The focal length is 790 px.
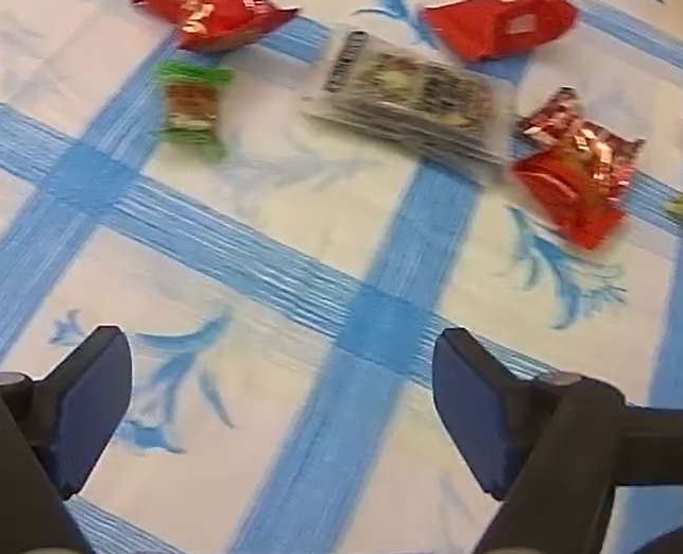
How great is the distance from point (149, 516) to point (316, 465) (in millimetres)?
54

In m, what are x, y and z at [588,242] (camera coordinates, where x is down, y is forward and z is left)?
(-0.012, 0.303, -0.098)

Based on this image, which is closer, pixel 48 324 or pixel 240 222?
pixel 48 324

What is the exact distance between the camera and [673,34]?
40.0 centimetres

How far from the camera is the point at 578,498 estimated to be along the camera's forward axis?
0.077 meters

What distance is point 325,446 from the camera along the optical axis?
9.89 inches

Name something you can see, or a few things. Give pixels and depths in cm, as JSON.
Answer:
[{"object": "red candy", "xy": [216, 3], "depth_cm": 29.7}]

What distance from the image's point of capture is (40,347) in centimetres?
24.7

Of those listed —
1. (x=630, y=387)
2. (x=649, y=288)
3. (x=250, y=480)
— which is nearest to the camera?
(x=250, y=480)

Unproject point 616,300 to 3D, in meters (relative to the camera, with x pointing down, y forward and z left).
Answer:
(0.012, 0.302, -0.109)

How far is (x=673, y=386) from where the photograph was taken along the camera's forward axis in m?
0.286

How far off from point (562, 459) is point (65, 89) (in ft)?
0.892

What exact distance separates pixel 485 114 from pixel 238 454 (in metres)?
0.165

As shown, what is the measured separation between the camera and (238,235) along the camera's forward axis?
28.4cm

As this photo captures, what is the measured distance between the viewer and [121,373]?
127 millimetres

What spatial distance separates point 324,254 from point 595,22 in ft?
0.702

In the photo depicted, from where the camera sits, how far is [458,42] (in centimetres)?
34.4

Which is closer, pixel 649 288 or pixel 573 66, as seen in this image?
pixel 649 288
